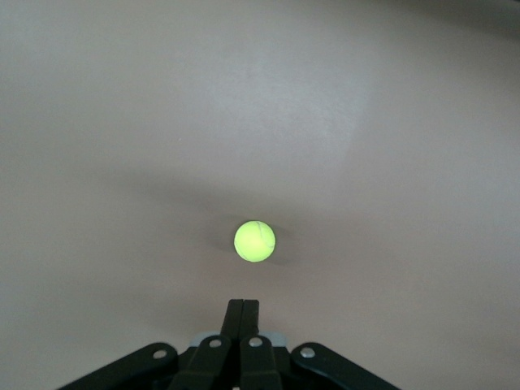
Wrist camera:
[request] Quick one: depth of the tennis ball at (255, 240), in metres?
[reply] 0.496 metres.
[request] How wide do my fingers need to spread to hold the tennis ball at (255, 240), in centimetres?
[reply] 6.5 centimetres.
